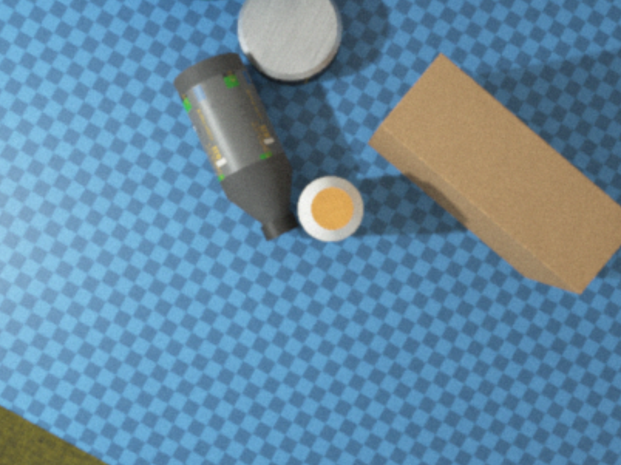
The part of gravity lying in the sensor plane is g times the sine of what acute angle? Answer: 2°
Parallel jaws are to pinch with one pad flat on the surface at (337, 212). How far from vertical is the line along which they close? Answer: 0°
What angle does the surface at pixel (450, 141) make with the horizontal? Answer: 0°
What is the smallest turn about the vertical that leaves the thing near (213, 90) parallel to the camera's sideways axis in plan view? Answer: 65°
